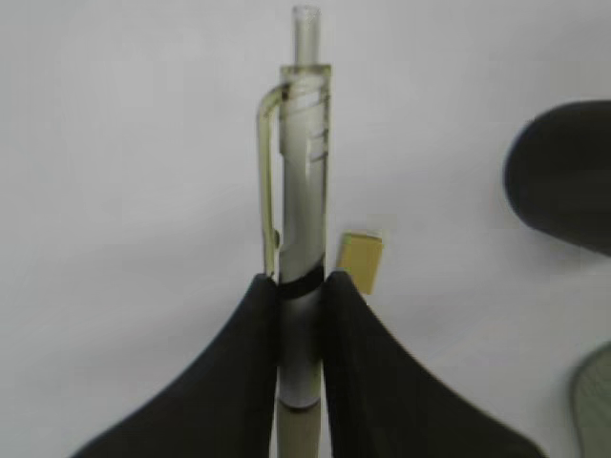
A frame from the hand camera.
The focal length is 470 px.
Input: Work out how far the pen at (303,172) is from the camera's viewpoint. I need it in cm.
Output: It's about 9.9 cm away.
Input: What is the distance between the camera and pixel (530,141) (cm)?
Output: Depth: 24.0 cm.
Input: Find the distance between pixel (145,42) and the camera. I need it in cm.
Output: Estimated at 24.2 cm.
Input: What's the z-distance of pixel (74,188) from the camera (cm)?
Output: 25.5 cm from the camera.
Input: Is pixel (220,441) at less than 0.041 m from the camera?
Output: No.
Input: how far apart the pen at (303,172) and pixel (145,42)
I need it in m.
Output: 0.183 m or so.
